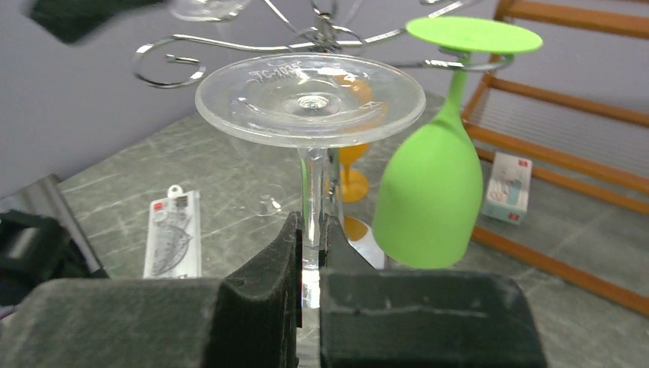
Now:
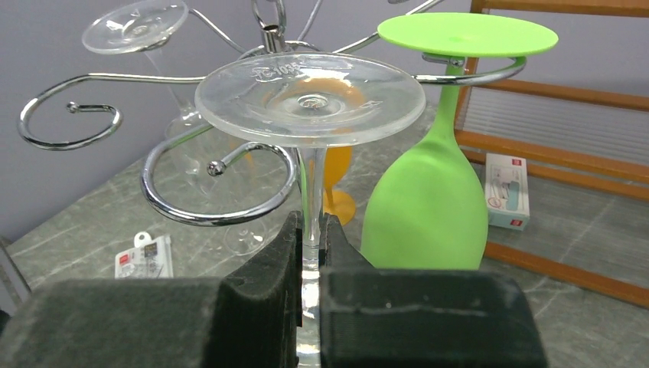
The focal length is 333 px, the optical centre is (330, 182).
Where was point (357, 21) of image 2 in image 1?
[392, 16]
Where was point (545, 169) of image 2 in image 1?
[549, 173]
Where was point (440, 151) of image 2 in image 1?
[446, 128]
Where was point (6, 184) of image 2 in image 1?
[63, 128]
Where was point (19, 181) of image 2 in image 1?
[74, 127]
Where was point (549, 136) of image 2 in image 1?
[553, 139]
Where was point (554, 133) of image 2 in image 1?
[558, 138]
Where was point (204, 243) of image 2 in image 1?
[229, 201]
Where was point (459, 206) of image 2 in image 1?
[455, 173]
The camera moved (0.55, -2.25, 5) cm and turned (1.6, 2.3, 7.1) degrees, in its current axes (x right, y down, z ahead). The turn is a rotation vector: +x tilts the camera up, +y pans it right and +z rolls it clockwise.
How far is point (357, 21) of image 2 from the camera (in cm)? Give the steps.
In image 1: (392, 16)
Lens distortion: small
With the camera's turn undone = (392, 16) rotated by (-1.6, -2.3, -7.1) degrees = (358, 23)
Shift in y = 23 − 21 = 2 px, too small to triangulate
Depth by eye ≈ 69.7 cm
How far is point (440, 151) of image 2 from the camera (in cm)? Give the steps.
In image 1: (446, 128)
Lens distortion: small
With the camera's turn undone = (446, 128) rotated by (-1.6, -2.3, -7.1) degrees = (424, 125)
Shift in y = 125 − 151 = -26 px
Pixels from centre = 125 − 182 = -57 px
Depth = (focal length × move down − pixels from centre × move ahead) ÷ shift = (333 × (-2.25) − (-57) × 5) ÷ (-26) = (-749.25 − (-285)) ÷ (-26) = -464.25 ÷ (-26) = 17.9 cm
